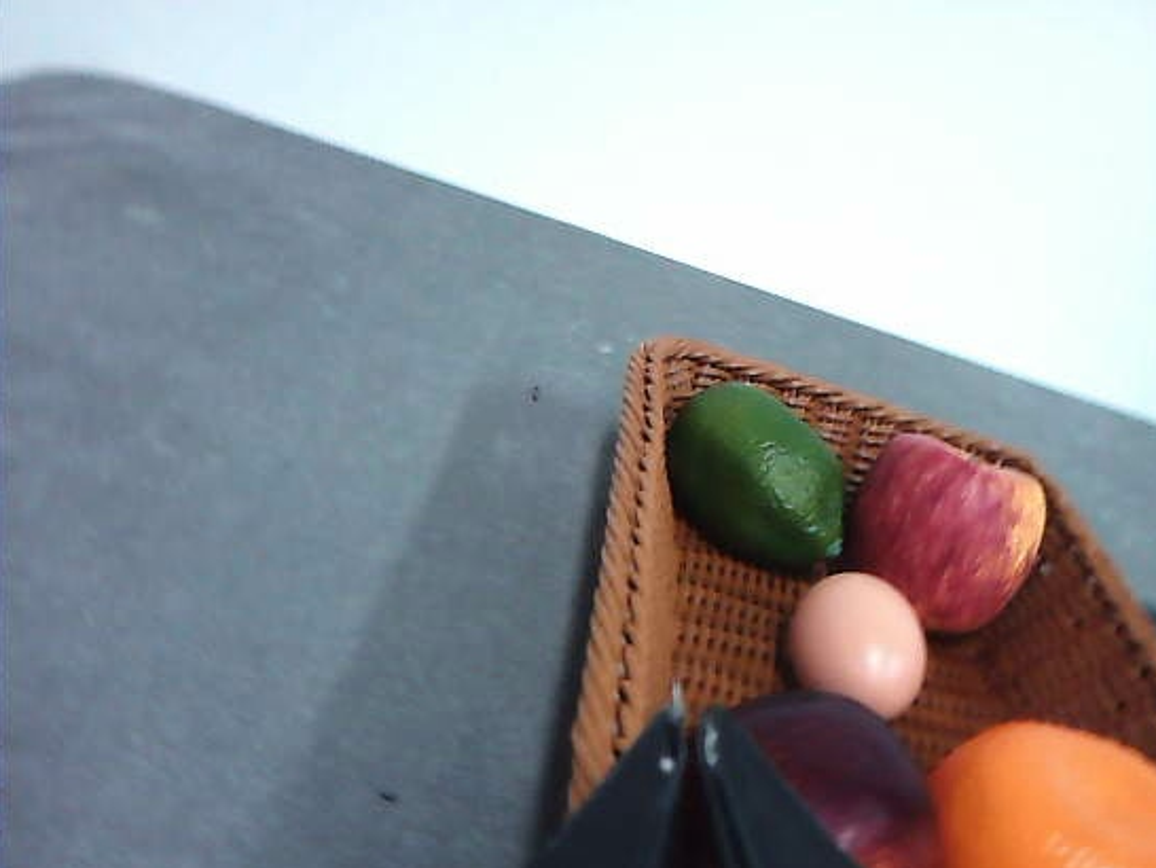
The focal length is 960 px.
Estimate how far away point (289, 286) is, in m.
0.470
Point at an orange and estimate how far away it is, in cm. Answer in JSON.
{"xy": [1082, 860], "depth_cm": 22.2}
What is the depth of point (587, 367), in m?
0.511
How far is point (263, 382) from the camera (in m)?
0.393
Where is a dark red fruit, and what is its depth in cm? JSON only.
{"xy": [852, 797], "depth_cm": 21.1}
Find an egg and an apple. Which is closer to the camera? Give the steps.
Egg: at (856, 642), depth ≈ 30.0 cm
Apple: at (945, 530), depth ≈ 34.8 cm
Depths: 30.0 < 34.8
Closer to the camera: egg
